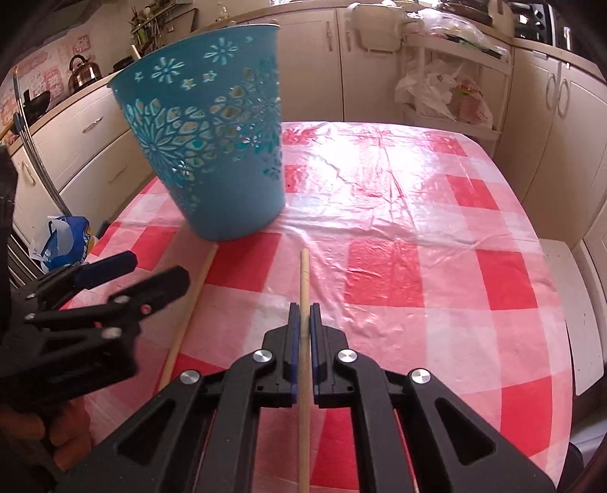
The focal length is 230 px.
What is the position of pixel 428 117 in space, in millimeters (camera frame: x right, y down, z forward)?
(397, -440, 580)

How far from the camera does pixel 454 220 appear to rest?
181mm

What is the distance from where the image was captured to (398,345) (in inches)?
4.84

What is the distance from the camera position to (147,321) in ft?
0.48

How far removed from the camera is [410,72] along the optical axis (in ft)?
1.81

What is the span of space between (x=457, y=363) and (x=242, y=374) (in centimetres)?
12.2

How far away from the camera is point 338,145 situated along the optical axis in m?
0.28

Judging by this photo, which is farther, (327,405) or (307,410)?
(307,410)

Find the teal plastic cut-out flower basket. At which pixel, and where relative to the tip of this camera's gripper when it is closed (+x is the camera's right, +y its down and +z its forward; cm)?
(212, 151), offset (-5.9, -10.0, -0.2)

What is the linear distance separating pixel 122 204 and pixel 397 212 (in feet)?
4.49

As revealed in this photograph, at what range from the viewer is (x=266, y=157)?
0.16 meters

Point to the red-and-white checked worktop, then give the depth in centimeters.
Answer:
[417, 235], 17.5 centimeters

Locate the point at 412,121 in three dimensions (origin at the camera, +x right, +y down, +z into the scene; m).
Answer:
(0.365, -0.452, 0.643)

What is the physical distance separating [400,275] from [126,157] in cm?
142.5

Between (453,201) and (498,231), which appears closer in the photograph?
(498,231)

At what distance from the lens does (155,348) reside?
0.13 metres

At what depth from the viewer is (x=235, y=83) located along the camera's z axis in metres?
0.10

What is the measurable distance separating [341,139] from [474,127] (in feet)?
2.17

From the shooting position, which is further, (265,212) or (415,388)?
(265,212)

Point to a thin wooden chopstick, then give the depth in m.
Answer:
(303,277), 0.148 m
